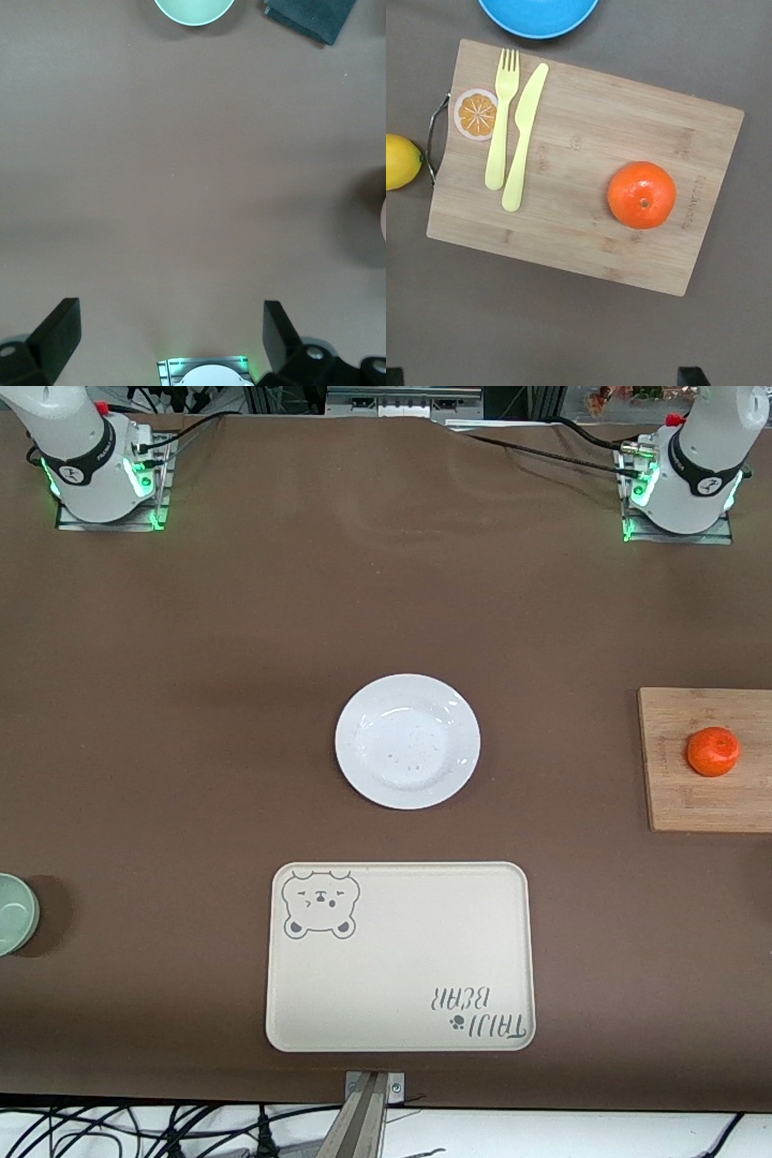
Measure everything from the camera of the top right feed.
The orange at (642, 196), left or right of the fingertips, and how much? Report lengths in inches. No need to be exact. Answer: From here, 3 in to the right.
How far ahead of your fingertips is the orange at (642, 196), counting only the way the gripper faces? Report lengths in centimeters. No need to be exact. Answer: 33 cm ahead.
